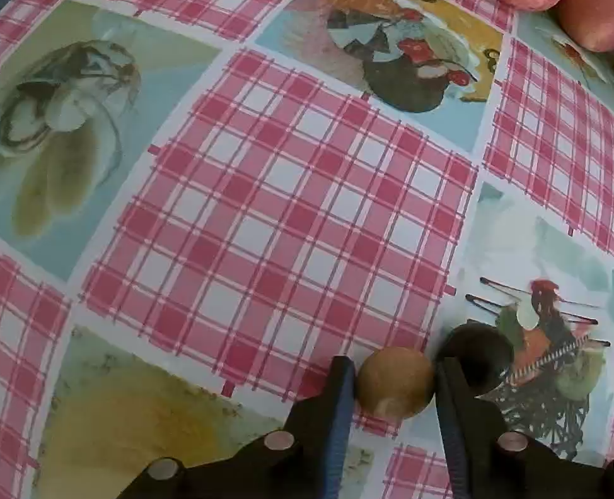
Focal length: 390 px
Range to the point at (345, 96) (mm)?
Roughly 161 millimetres.
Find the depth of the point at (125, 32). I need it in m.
Roughly 0.152 metres.
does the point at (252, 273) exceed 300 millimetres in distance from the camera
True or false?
False.
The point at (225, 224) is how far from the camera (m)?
Roughly 0.137 metres.
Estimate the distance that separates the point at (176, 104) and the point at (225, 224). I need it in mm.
Roughly 57 millimetres.
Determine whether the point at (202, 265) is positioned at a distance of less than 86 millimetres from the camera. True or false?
False.
